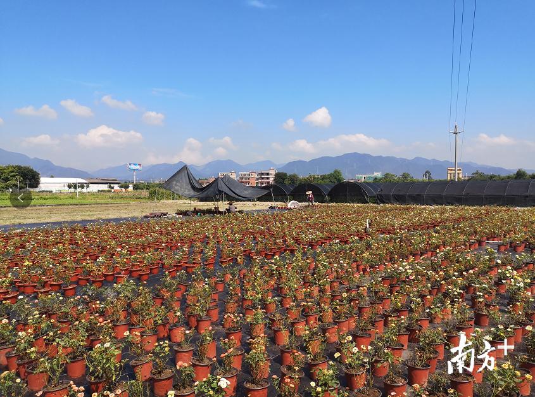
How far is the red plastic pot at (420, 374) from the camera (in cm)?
429.3
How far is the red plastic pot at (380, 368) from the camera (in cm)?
448.8
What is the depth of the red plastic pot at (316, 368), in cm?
448.4
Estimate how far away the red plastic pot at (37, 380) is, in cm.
432.8
